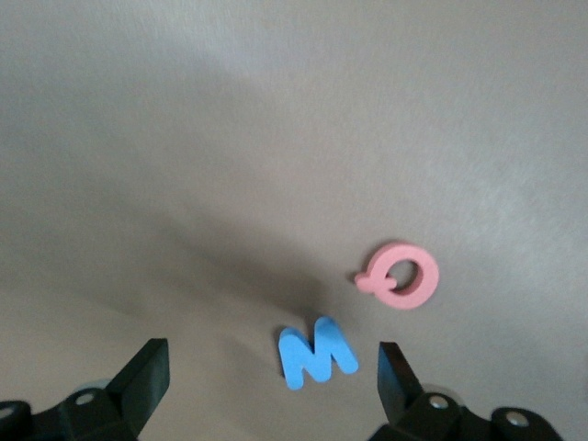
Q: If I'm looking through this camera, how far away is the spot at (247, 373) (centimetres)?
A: The depth is 19.2 centimetres.
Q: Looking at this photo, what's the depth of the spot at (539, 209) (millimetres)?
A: It's 169 millimetres away.
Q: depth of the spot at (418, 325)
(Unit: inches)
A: Maybe 7.3 inches.
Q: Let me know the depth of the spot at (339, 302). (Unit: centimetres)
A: Roughly 18.2 centimetres from the viewpoint.
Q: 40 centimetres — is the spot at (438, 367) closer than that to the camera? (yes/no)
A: yes
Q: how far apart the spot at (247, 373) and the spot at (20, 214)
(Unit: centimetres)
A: The distance is about 14.1 centimetres.
